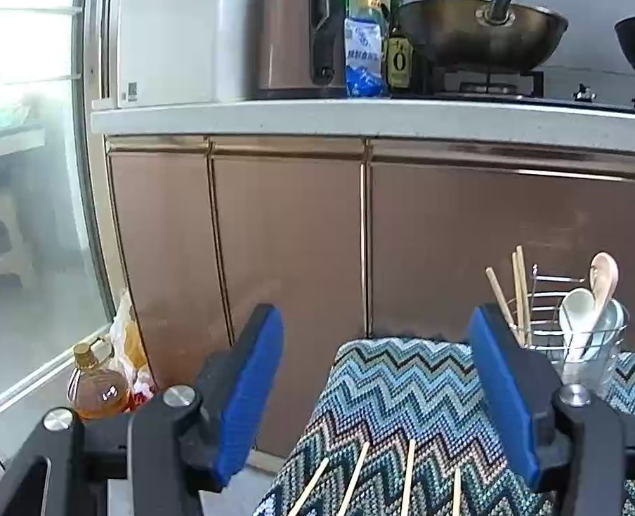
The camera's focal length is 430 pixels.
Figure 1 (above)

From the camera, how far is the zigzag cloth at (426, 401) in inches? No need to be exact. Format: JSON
{"estimate_in": 19}
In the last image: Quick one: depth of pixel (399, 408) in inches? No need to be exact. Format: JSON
{"estimate_in": 19}
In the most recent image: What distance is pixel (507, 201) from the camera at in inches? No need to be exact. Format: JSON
{"estimate_in": 20}
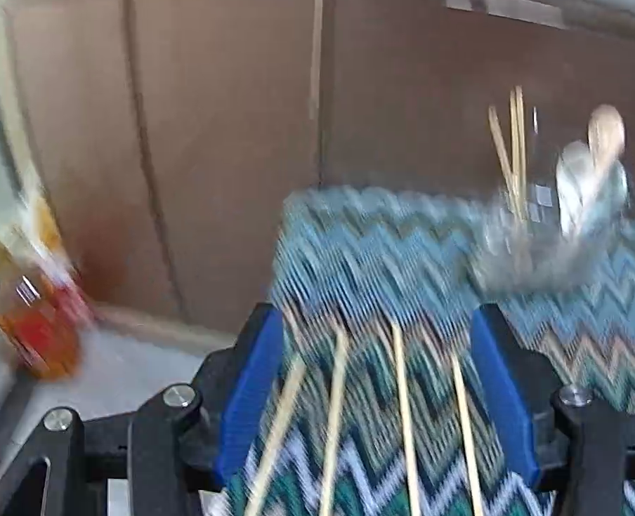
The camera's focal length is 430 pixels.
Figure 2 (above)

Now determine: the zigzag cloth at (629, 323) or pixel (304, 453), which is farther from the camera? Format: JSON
{"estimate": "zigzag cloth at (629, 323)"}
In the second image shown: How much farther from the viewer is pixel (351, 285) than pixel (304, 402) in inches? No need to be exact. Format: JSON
{"estimate_in": 4}
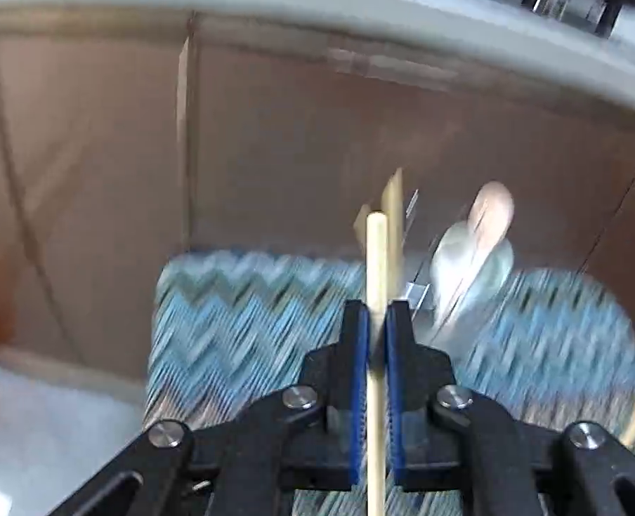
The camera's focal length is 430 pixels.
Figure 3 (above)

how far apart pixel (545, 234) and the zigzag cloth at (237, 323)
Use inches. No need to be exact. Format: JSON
{"estimate_in": 16}
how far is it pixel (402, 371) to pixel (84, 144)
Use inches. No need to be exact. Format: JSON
{"estimate_in": 18}
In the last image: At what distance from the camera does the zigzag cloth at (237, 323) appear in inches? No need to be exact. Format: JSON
{"estimate_in": 18}
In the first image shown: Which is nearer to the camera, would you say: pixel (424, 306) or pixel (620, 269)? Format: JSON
{"estimate": "pixel (620, 269)"}
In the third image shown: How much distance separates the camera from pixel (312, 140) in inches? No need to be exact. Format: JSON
{"estimate_in": 17}
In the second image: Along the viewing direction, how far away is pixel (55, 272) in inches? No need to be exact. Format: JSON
{"estimate_in": 31}
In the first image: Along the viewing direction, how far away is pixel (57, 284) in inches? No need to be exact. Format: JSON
{"estimate_in": 37}
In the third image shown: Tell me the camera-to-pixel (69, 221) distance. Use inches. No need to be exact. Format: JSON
{"estimate_in": 20}
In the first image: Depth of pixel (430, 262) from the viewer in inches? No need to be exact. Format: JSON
{"estimate_in": 23}
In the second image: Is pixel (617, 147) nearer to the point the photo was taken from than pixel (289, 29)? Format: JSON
{"estimate": true}
